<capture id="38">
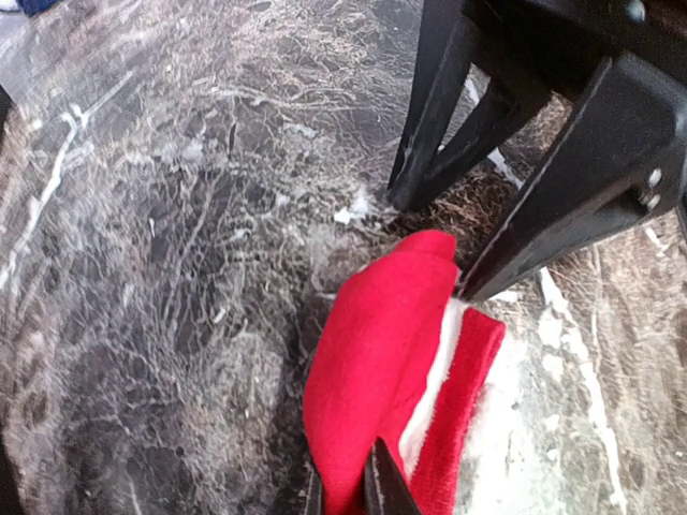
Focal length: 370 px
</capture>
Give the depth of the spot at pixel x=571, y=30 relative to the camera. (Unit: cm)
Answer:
About 7.0cm.
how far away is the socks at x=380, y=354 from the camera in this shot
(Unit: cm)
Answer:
About 8.2cm.
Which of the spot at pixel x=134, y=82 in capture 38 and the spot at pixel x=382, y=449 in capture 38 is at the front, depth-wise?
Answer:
The spot at pixel x=382, y=449 in capture 38.
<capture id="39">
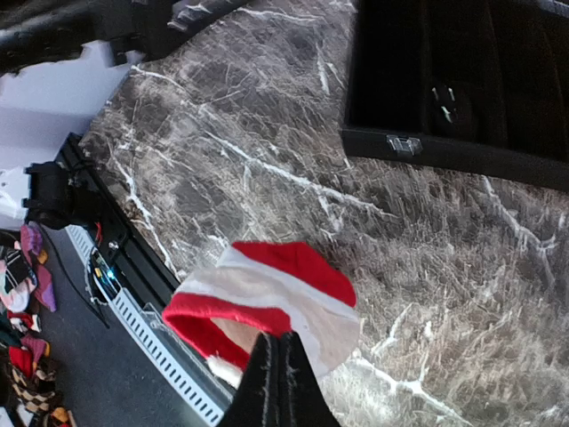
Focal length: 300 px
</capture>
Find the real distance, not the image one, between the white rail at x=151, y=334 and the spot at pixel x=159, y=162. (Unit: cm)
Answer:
About 25.6cm.
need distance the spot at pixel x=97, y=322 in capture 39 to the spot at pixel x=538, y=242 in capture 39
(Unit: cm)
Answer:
About 64.8cm.
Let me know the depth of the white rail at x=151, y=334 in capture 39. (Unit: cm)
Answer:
About 39.3cm.
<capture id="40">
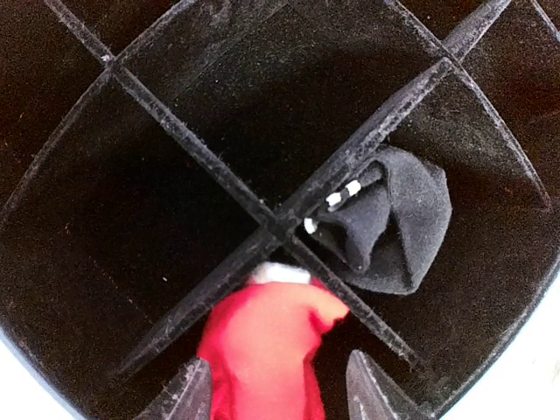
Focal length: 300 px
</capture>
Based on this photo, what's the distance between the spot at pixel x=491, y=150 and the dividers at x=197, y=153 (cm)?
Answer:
About 11.4cm.
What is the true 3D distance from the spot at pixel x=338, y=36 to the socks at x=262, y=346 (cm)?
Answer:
About 13.6cm.
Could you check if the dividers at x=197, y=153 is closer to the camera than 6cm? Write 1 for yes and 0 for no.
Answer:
0
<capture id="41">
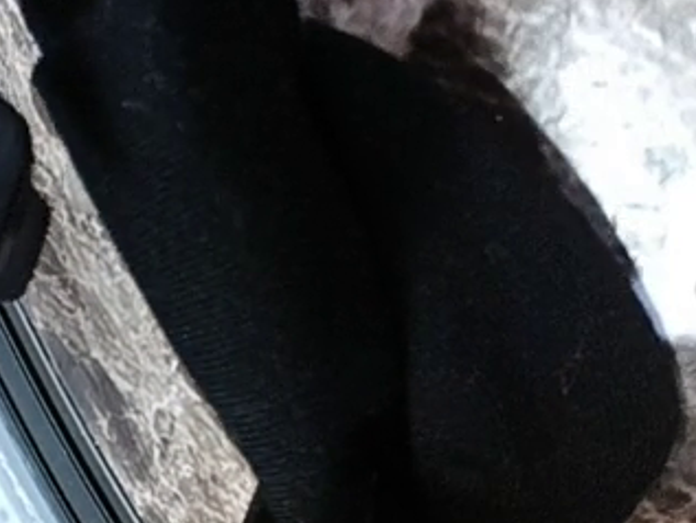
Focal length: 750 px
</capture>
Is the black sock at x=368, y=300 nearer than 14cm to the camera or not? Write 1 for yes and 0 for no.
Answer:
1
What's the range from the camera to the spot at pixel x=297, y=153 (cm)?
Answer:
About 7.0cm.
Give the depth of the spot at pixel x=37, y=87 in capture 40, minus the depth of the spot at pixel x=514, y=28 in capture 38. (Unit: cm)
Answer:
3.5cm.
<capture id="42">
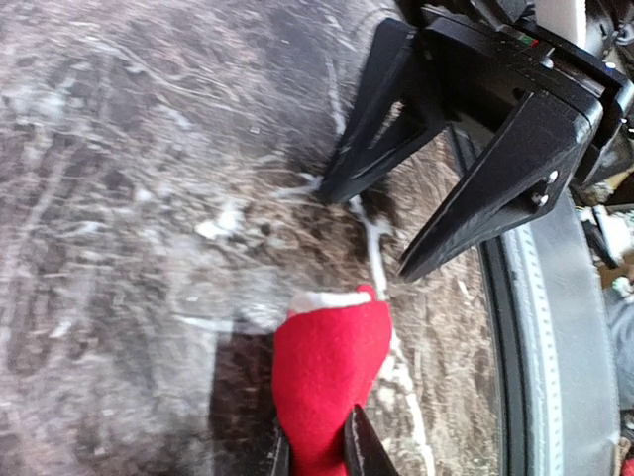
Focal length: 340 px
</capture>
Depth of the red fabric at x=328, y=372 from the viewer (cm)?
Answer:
About 7.8cm.
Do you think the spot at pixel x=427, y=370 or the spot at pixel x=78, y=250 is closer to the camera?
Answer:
The spot at pixel x=78, y=250.
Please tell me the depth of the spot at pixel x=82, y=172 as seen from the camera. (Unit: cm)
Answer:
About 9.2cm.
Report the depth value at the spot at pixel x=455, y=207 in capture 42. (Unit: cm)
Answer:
About 10.0cm.
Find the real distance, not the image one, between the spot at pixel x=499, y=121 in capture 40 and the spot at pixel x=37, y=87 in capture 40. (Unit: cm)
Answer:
About 22.8cm.
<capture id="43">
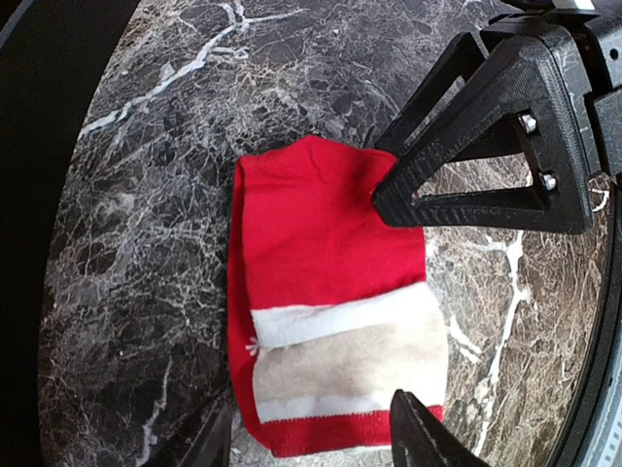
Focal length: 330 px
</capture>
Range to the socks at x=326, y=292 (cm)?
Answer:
About 12.5cm.
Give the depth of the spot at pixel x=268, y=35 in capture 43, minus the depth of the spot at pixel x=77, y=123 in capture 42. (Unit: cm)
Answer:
8.0cm.
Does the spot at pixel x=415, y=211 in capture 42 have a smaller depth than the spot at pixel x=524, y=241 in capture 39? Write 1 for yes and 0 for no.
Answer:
1
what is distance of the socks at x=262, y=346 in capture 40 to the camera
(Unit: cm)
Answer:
About 8.9cm.
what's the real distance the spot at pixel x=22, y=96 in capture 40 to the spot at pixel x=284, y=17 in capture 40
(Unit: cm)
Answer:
About 15.8cm.
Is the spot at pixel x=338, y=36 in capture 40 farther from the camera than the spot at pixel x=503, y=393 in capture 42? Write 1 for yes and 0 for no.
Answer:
0
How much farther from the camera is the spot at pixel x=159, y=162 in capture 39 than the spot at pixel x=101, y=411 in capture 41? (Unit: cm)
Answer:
28.2cm.
